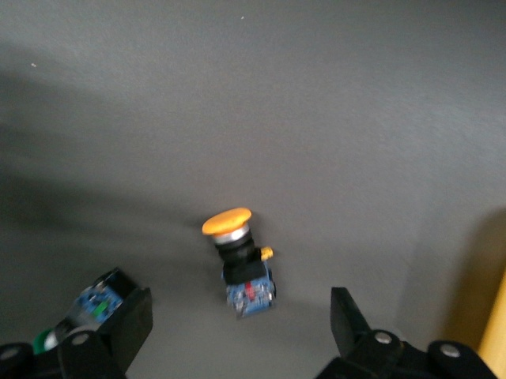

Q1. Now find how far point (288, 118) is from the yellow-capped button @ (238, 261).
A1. 12 centimeters

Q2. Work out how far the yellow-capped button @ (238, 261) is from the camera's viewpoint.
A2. 23 centimeters

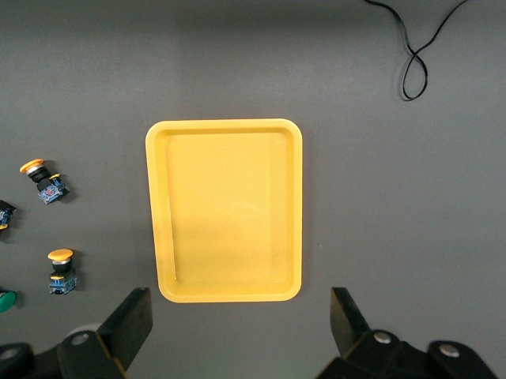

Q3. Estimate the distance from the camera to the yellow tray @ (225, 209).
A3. 57 centimeters

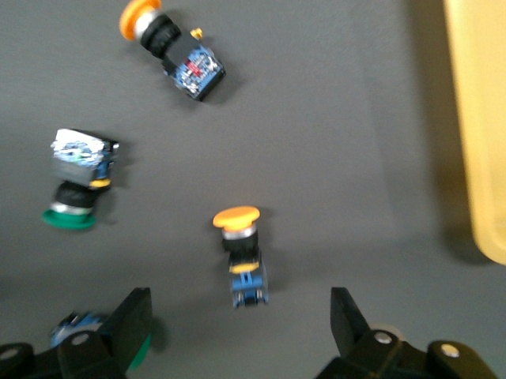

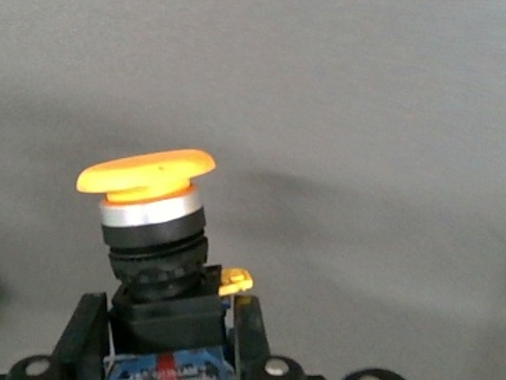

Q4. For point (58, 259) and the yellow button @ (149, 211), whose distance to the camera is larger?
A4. point (58, 259)

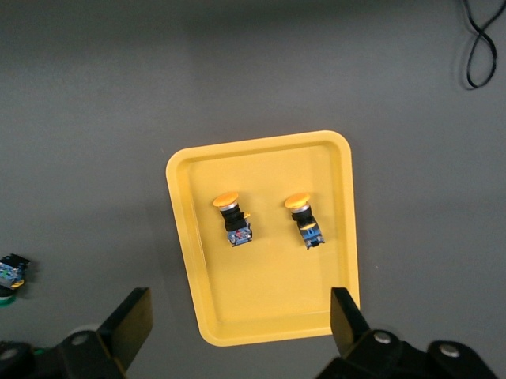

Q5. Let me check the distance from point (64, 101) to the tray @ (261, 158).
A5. 30 centimeters

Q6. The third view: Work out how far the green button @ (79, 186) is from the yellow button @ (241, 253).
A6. 14 centimeters

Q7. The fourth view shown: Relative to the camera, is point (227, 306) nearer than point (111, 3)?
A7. yes

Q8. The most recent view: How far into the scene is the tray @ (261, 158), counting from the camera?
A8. 46 centimeters

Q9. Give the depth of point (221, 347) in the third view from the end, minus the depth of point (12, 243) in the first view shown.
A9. 5 centimeters

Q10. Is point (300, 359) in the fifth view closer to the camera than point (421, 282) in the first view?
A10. no

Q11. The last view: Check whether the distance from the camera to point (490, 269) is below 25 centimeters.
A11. no

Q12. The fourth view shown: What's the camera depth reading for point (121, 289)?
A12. 16 centimeters

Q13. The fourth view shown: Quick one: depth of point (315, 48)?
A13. 21 centimeters

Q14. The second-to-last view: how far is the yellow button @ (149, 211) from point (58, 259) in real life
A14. 12 centimeters

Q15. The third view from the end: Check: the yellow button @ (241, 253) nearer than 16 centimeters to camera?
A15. no

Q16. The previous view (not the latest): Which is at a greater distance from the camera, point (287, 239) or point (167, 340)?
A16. point (287, 239)

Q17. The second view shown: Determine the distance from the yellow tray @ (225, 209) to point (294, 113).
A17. 21 centimeters

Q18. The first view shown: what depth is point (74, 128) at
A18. 24 centimeters

